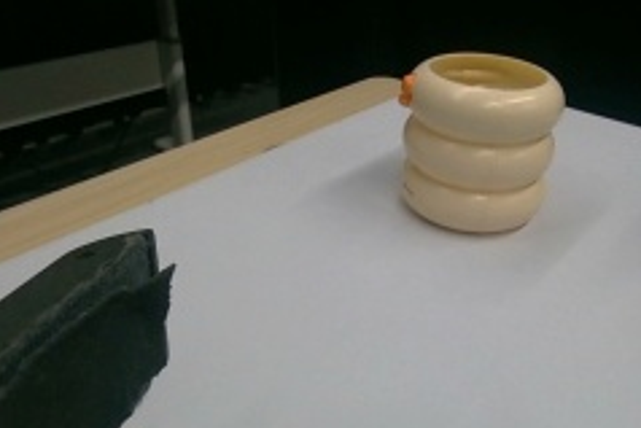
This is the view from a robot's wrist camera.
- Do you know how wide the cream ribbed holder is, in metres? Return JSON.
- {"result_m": 0.10}
